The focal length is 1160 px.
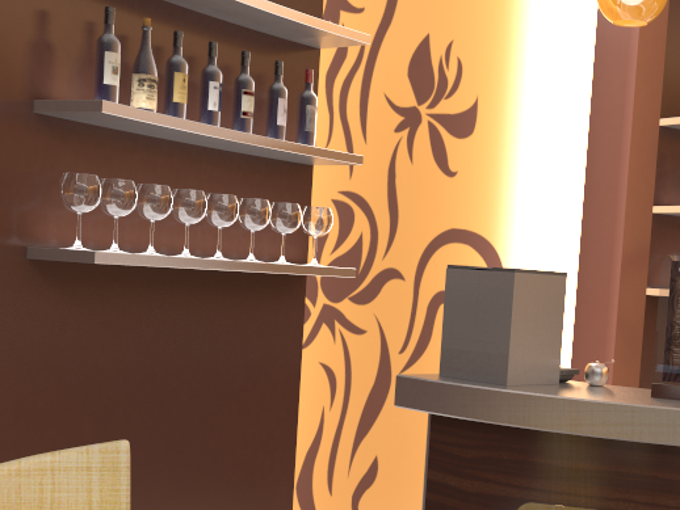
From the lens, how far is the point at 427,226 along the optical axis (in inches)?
236

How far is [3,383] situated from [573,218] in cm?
408

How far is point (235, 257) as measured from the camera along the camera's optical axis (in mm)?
4256

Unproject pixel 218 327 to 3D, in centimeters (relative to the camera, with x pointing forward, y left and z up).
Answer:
(420, 43, -26)

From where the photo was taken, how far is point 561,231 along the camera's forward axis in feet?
21.8

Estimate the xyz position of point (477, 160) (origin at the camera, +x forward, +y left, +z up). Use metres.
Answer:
(6.20, -0.73, 0.50)

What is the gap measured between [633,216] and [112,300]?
3.23 meters

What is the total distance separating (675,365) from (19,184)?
1.94 meters

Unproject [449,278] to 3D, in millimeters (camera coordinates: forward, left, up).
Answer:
(3509, -332, -72)

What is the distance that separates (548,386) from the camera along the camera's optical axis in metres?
3.39

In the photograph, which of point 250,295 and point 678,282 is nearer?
point 678,282

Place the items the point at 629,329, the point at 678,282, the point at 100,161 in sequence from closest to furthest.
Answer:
1. the point at 678,282
2. the point at 100,161
3. the point at 629,329

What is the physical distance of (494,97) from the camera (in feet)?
20.5

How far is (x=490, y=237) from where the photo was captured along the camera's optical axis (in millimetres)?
6279

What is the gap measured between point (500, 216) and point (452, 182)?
0.41 metres

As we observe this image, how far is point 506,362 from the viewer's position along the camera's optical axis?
3326 mm

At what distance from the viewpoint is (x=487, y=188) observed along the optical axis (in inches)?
246

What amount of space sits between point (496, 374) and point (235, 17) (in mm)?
1603

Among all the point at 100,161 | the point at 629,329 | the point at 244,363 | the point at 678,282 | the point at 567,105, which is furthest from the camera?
the point at 567,105

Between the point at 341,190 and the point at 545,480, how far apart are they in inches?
106

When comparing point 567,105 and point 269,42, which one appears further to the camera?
point 567,105

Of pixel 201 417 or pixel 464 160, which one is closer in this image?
pixel 201 417

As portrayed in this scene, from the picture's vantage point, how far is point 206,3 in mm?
3912
